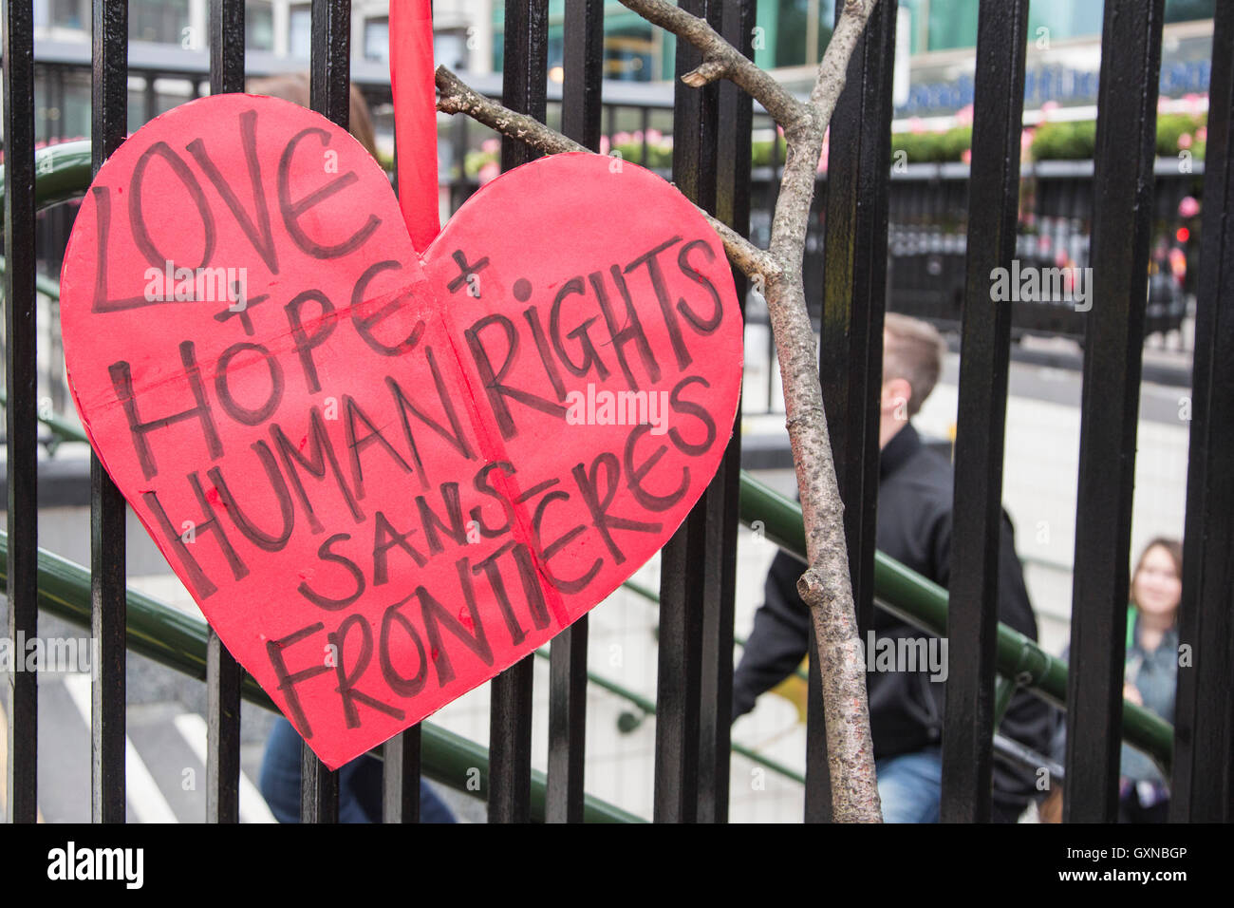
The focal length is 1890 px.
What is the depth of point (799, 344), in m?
2.318
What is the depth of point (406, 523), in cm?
229.9
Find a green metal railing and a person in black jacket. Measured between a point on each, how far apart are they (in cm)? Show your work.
Green metal railing: pixel (933, 617), depth ≈ 307.2 cm
Person in black jacket: pixel (929, 558), depth ≈ 395.2 cm
Gap in the image plane ≈ 14.9 cm
Depth gap = 395.2 − 307.2 = 88.0 cm
Total distance = √(gap in the image plane² + depth gap²) = √(14.9² + 88.0²) = 89.3 cm
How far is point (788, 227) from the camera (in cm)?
233.6
